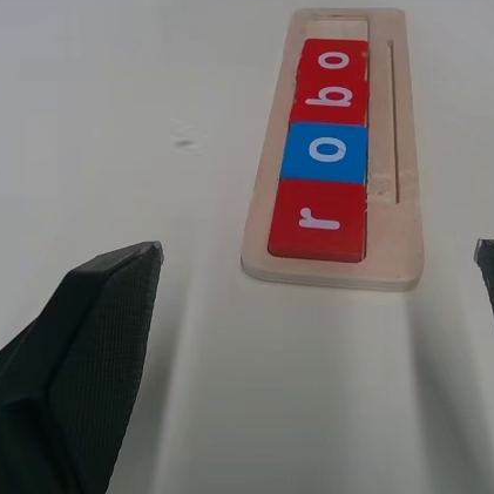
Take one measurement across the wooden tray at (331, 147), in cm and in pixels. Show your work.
Physical size ≈ 6.2 cm
Edge pixels: (265, 145), (416, 151)
Size in the image = √((416 - 265)² + (151 - 145)²) = 151 px
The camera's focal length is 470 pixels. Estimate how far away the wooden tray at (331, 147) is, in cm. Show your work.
Distance = focal length · physical size / size in the image = 470 · 6.2 / 151 = 19.3 cm
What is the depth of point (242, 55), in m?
0.248
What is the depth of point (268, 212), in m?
0.172
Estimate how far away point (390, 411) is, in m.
0.134
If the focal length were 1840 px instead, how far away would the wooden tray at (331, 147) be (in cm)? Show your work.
Distance = focal length · physical size / size in the image = 1840 · 6.2 / 151 = 75.5 cm
